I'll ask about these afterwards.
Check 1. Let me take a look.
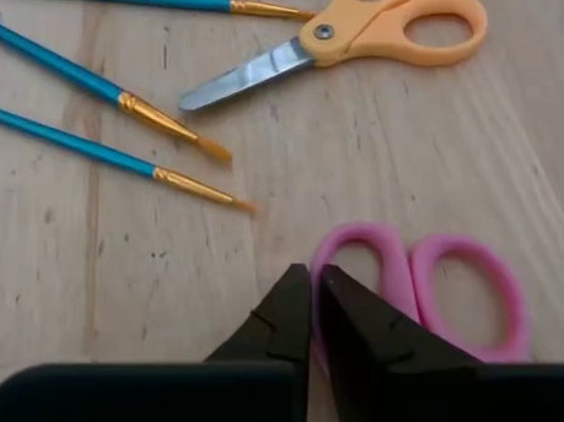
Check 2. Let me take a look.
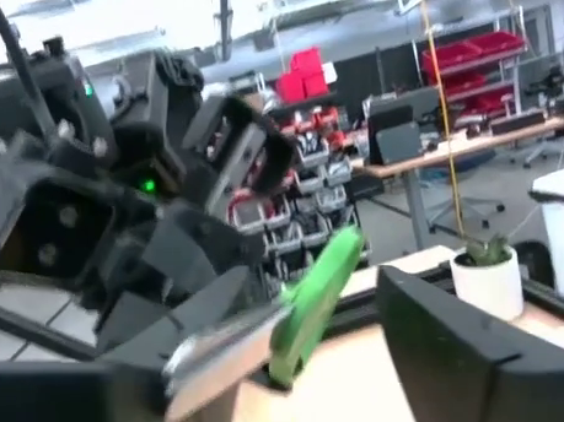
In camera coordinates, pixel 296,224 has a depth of 217 centimeters.
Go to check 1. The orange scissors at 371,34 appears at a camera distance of 14 centimeters.
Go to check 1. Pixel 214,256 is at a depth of 12 centimeters.
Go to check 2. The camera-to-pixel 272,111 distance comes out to 204 centimeters.
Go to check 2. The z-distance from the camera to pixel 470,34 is 484 centimeters.
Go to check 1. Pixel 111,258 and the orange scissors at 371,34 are 12 centimeters apart.
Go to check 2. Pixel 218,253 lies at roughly 18 centimeters from the camera.
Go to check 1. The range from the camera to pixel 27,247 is 12 centimeters.
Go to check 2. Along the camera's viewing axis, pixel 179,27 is 431 centimeters out.
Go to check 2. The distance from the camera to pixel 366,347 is 49 centimeters.
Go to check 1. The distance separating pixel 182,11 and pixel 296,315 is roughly 14 centimeters.
